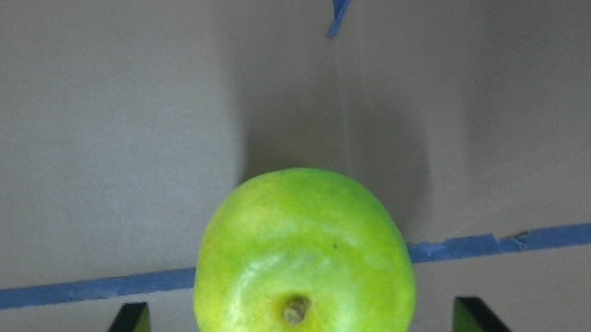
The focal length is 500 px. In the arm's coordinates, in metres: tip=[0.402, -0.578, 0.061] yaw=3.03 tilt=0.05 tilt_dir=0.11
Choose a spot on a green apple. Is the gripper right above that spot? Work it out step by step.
Green apple: pixel (305, 284)
Going straight down, the gripper lands at: (297, 309)
Error right in the picture ≈ 0.003 m
Error up in the picture ≈ 0.009 m
Picture right, in the arm's axes = (cos(yaw), sin(yaw)) = (cos(3.03), sin(3.03)) = (-0.994, 0.111)
Picture up, in the arm's axes = (-sin(yaw), cos(yaw)) = (-0.111, -0.994)
Move = error right × picture right + error up × picture up = 0.003 × (-0.994, 0.111) + 0.009 × (-0.111, -0.994) = (-0.004, -0.009) m
New position = tip + move = (0.402, -0.578) + (-0.004, -0.009) = (0.398, -0.587) m
Distance to move = √((-0.004)² + (-0.009)²) = 0.010 m
Lined up (within 0.02 m)? 0.010 < 0.02, so yes
